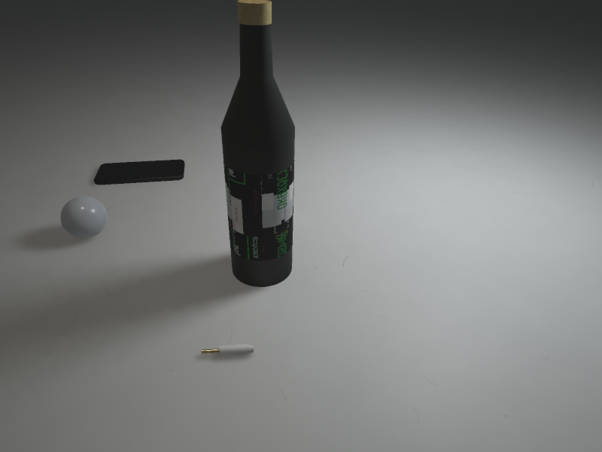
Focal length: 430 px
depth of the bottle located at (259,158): 42cm
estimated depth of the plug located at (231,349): 42cm
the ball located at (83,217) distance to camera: 55cm
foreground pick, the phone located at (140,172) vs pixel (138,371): pixel (138,371)
